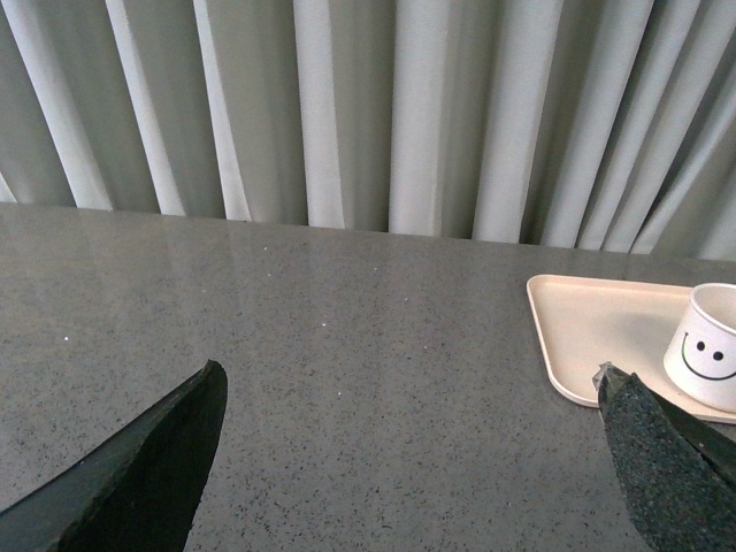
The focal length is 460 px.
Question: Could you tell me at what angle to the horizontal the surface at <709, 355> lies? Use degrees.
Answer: 86

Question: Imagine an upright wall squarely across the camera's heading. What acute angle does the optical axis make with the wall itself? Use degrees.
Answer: 60

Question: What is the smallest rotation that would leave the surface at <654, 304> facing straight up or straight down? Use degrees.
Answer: 1

